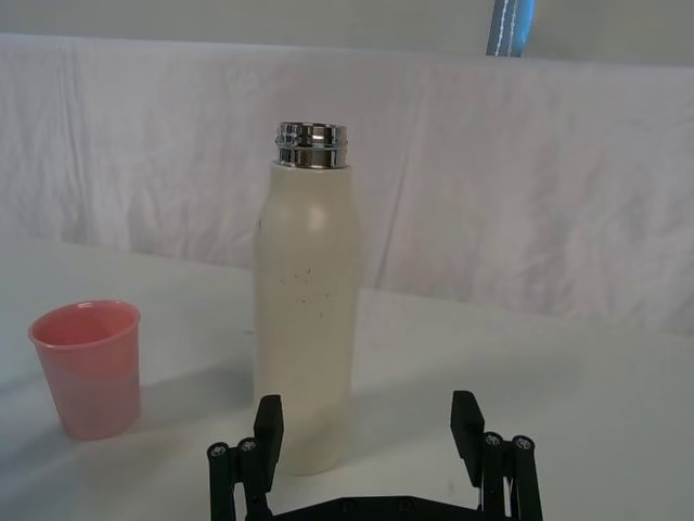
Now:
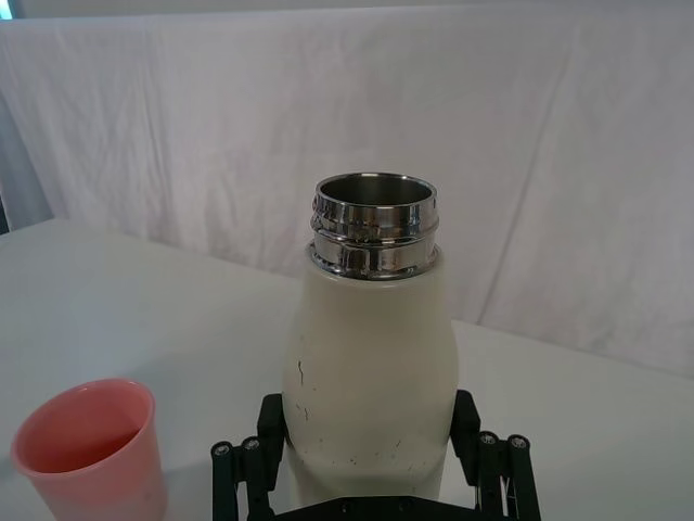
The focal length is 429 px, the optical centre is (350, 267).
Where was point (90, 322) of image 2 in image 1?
[29, 302]
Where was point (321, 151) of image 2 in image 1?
[240, 157]
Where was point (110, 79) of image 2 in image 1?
[27, 91]
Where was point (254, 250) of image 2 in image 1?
[176, 248]
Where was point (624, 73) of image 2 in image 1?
[458, 101]
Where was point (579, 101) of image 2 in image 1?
[432, 119]
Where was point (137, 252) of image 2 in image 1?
[60, 251]
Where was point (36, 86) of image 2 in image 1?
out of view
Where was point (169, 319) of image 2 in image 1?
[109, 296]
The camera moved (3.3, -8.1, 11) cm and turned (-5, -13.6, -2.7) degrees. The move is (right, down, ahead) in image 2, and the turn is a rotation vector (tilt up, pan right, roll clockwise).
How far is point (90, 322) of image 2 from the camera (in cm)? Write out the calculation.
Match in image 1: (29, 302)
Lens distortion: small
With the camera's turn undone = (29, 302) rotated by (5, 13.6, 2.7) degrees = (166, 251)
Parallax in x = 166 − 90 = 76 px
Pixels from centre = 166 − 350 = -184 px
Depth = (focal length × move right − pixels from centre × move ahead) / parallax = (429 × 3.3 − (-184) × 11) / 76 = (1415.7 − (-2024)) / 76 = 3439.7 / 76 = 45.3 cm
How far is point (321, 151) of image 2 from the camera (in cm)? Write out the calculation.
Match in image 1: (240, 157)
Lens distortion: small
With the camera's turn undone = (240, 157) rotated by (5, 13.6, 2.7) degrees = (349, 117)
Parallax in y = 117 − 151 = -34 px
Pixels from centre = 117 − 267 = -150 px
Depth = (focal length × move down − pixels from centre × move ahead) / parallax = (429 × (-8.1) − (-150) × 11) / (-34) = (-3474.9 − (-1650)) / (-34) = -1824.9 / (-34) = 53.7 cm
